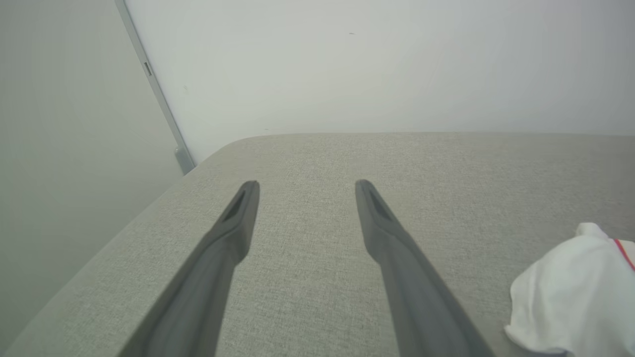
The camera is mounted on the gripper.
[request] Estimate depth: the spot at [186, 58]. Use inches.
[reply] Looks like 27 in.
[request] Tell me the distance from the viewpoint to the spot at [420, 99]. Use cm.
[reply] It's roughly 58 cm from the lens.
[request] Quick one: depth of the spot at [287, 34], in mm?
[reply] 583 mm.
